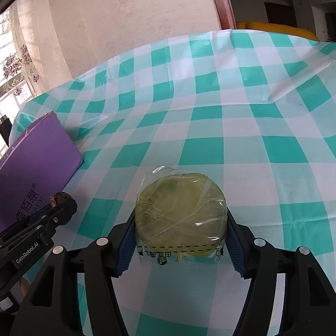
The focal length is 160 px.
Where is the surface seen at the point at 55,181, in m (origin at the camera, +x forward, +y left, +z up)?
(0.227, 0.198, -0.022)

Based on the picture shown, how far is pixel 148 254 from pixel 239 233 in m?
0.06

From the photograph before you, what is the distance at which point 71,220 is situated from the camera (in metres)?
0.18

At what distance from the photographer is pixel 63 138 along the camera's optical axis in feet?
0.78

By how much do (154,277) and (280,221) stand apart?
122 millimetres

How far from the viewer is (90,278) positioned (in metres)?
0.05

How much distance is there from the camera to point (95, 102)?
0.45 meters

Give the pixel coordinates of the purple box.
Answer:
(32, 160)

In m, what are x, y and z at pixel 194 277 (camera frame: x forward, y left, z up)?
(0.104, -0.019, -0.087)

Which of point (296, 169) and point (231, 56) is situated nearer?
point (296, 169)

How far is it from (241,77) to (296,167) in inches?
9.88

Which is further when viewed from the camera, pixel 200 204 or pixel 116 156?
pixel 116 156

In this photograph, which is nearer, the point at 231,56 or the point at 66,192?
the point at 66,192

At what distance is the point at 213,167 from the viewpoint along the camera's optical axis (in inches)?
7.15

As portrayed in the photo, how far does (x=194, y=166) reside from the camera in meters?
0.19

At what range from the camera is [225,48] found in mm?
297

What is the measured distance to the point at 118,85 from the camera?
421mm

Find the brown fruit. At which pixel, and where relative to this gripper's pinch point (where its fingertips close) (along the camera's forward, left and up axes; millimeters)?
(57, 198), offset (28, 145, 4)

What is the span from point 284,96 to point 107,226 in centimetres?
35.9
